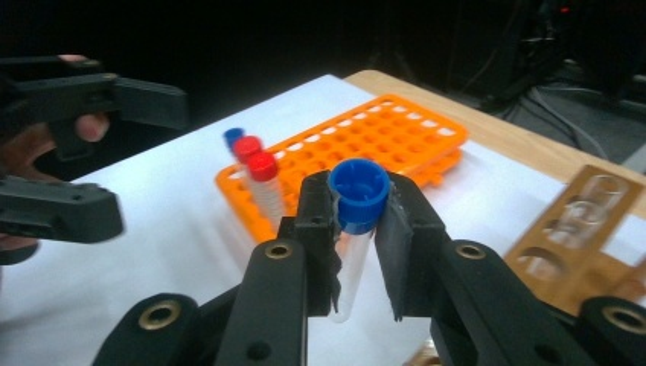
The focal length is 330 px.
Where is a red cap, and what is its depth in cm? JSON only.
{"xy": [261, 163], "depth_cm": 21.7}
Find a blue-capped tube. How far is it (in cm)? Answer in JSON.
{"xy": [360, 180], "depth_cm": 8.3}
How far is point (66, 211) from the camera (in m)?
0.12
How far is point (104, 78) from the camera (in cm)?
19.7
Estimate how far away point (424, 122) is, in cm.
37.6
